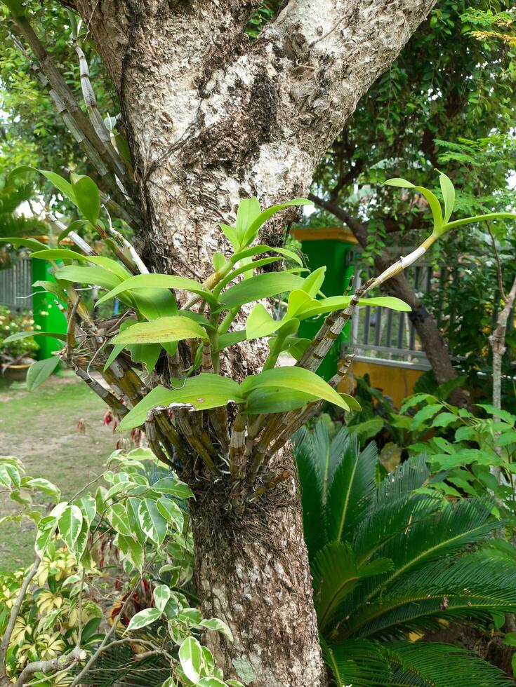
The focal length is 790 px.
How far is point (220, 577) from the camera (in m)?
1.437
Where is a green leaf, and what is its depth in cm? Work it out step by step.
Location: (187, 395)
Endpoints: (122, 418), (237, 385)
Size in the image = sqrt((237 - 122)^2 + (418 - 385)^2) = 120 px
Physical size: about 18.7 cm
Distance = focal length * physical size / size in the image = 790 * 18.7 / 120 = 123.1 cm
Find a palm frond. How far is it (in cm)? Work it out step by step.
Location: (427, 546)
Endpoints: (345, 608), (488, 502)
Size in the image = sqrt((488 - 345)^2 + (608 - 502)^2) = 178 px
Physical size: about 41.2 cm
Distance = focal length * physical size / size in the image = 790 * 41.2 / 178 = 182.9 cm
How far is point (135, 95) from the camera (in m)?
1.425
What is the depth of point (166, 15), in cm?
141.9
